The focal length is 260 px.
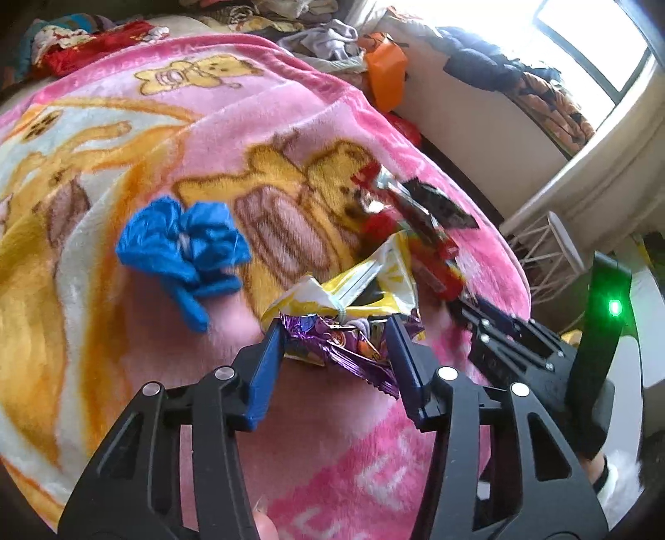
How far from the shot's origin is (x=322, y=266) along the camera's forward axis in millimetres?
178

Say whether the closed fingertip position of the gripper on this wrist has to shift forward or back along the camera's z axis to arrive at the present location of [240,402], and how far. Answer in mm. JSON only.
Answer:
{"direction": "back", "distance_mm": 65}

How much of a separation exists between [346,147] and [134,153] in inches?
8.33

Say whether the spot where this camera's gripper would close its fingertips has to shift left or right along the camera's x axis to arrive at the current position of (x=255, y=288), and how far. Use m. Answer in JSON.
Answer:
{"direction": "left", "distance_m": 0.046}

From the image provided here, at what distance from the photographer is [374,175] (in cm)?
21.5

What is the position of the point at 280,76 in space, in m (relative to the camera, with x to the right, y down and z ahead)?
(-0.085, -0.306, 0.328)

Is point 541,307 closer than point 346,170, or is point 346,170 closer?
point 346,170

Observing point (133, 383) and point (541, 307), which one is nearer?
point (133, 383)

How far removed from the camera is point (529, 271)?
45.13 inches

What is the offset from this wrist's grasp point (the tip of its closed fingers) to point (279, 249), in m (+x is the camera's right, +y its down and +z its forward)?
(-0.035, -0.045, 0.038)

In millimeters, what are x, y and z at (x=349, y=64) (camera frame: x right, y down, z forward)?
(83, -975, 963)

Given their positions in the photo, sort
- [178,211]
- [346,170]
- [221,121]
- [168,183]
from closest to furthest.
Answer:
[178,211], [168,183], [221,121], [346,170]

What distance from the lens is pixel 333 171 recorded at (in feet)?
0.767

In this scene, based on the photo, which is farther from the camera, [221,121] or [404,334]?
[221,121]

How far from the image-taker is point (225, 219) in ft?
0.429

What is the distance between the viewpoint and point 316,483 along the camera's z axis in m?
0.102

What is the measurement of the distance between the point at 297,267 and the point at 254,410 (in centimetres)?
11.2

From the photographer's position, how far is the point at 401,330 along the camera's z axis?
10.3 cm

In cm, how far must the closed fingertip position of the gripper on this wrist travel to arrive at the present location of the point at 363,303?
2.9

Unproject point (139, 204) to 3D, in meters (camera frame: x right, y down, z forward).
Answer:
(-0.130, -0.040, 0.133)

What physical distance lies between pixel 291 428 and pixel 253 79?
16.69 inches

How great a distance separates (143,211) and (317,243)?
0.119 metres

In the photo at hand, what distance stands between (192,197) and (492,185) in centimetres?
151.4

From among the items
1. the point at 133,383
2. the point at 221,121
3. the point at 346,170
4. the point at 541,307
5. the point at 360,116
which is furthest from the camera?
the point at 541,307

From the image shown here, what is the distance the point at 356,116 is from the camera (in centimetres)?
28.0

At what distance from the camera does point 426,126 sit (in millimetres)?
1322

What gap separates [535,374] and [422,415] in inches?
3.96
